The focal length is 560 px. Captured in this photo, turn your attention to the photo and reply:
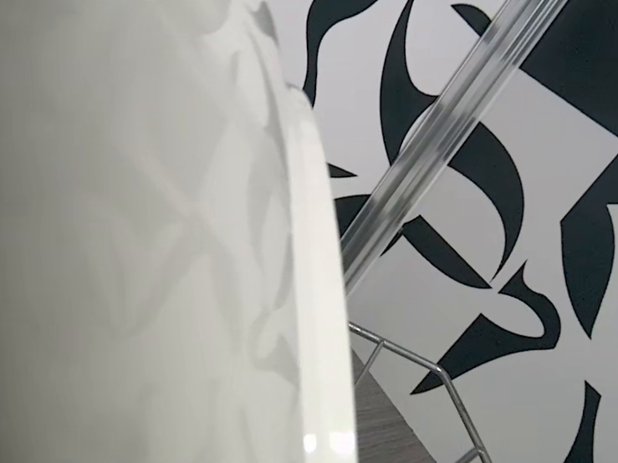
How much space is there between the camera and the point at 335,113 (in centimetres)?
51.1

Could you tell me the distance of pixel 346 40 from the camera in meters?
0.47

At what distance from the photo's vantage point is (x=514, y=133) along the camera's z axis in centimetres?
55.3

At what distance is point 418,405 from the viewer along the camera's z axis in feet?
1.90

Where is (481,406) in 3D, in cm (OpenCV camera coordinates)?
(16.6, 16.0, 53.8)

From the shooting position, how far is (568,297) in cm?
50.0

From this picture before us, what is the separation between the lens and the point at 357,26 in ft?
1.53

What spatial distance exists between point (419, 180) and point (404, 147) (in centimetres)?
3.7

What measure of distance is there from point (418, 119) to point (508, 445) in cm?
31.1

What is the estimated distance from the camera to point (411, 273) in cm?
60.5

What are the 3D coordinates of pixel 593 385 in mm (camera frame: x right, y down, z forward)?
(245, 125, 478)

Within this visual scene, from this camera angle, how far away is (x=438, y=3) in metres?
0.50

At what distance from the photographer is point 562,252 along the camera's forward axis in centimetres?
50.9

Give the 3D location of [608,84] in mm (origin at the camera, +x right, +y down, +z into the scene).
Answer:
(268, -122, 503)

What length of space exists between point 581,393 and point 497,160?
0.719 feet
